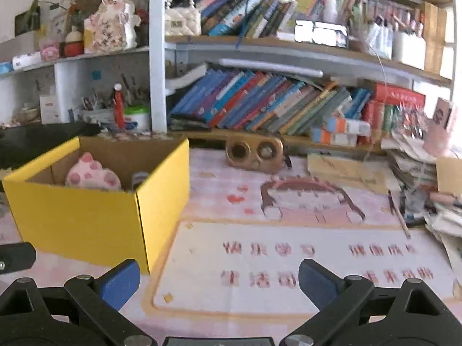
[request] Set the gripper width for the gold speaker @ (247, 151): how wide is it?
A) 8.3cm
B) 39.6cm
C) 18.1cm
[reply] A) 8.3cm
[request] how long the gold speaker @ (247, 151) is?
A) 13.9cm
B) 7.3cm
[reply] A) 13.9cm
[request] how far apart the yellow cardboard box @ (100, 227) and the fluffy pink plush toy @ (88, 174)
A) 11.4cm
B) 19.2cm
[reply] B) 19.2cm
